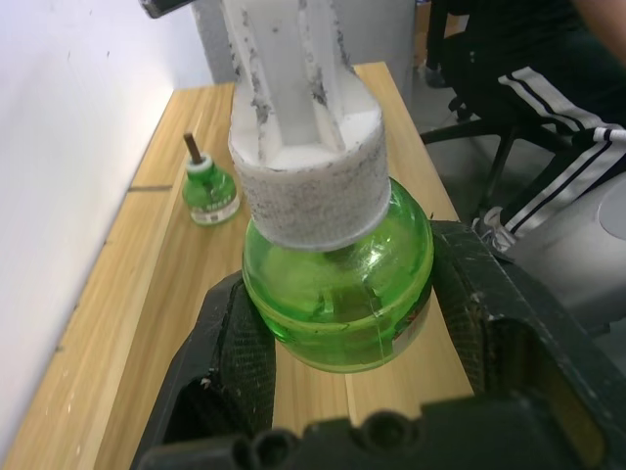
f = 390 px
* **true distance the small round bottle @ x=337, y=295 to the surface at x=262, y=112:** 0.04 metres
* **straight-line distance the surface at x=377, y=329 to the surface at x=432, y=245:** 0.02 metres
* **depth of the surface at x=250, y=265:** 0.08 metres
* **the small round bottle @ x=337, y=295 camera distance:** 0.08 metres
